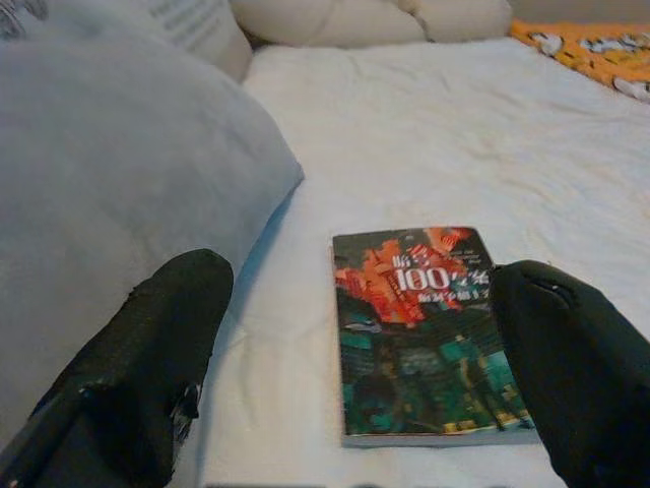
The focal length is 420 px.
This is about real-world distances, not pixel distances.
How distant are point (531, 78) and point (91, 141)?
32.76 inches

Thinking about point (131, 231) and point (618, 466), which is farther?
point (131, 231)

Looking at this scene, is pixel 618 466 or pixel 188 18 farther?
pixel 188 18

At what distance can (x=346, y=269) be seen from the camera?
377mm

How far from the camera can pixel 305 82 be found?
2.689 ft

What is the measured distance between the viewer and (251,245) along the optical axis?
356 mm

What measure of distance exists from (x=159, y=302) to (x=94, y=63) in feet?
0.973

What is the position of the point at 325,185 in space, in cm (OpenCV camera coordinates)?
(-0.3, -7.4, 51.7)

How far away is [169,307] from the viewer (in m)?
0.073

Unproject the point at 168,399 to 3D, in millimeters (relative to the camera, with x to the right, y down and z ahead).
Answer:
(-27, 25, 69)

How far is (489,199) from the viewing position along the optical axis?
487mm

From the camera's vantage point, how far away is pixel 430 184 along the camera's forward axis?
20.32 inches

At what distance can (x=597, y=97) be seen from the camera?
73.6 cm

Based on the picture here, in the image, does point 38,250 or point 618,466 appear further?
point 38,250

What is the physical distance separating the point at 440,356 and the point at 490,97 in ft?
1.986

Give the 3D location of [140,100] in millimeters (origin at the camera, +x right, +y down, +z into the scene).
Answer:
(-135, -105, 300)

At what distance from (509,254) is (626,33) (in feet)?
3.338

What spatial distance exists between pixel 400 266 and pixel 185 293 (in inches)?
12.35

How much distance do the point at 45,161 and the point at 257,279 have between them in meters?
0.200

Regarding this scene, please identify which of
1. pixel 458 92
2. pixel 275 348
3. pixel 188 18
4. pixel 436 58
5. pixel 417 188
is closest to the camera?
pixel 275 348

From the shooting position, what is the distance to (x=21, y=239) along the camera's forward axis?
0.199 metres

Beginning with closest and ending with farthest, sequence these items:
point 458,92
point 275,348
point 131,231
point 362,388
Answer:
point 131,231 → point 362,388 → point 275,348 → point 458,92

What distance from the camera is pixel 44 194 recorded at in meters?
0.214
